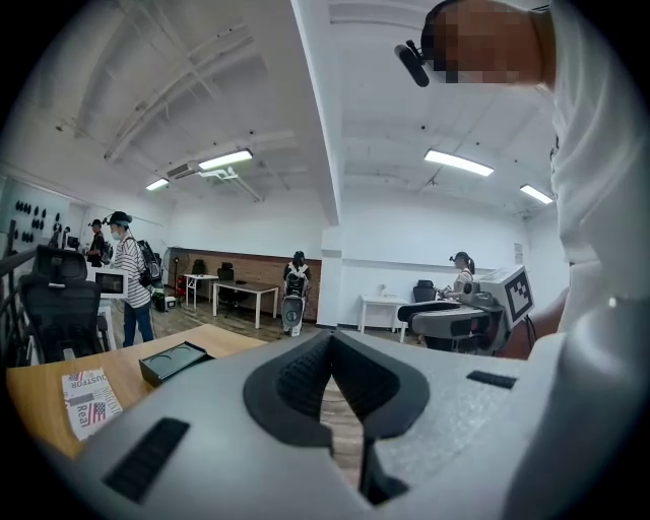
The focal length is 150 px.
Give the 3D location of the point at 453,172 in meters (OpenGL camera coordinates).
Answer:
(2.506, 1.674, -2.311)

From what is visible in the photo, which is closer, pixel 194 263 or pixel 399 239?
pixel 399 239

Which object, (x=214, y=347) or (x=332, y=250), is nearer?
(x=214, y=347)

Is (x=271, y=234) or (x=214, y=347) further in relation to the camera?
(x=271, y=234)

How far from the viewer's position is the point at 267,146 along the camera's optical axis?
7.676 ft

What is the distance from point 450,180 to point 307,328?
4.297 m

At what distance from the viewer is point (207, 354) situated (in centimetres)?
46.5

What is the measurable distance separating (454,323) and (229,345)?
95.6cm

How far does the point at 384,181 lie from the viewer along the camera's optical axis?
2.948 m

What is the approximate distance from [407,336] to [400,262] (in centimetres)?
151.3

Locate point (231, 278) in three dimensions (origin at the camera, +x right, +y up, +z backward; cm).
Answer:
(-229.0, -54.0, -328.8)

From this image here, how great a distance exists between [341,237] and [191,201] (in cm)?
479.3

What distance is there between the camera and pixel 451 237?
2933 mm

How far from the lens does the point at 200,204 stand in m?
3.694

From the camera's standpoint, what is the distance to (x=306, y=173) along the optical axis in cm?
299.1

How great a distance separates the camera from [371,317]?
3.043 metres

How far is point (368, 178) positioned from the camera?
2.948 m
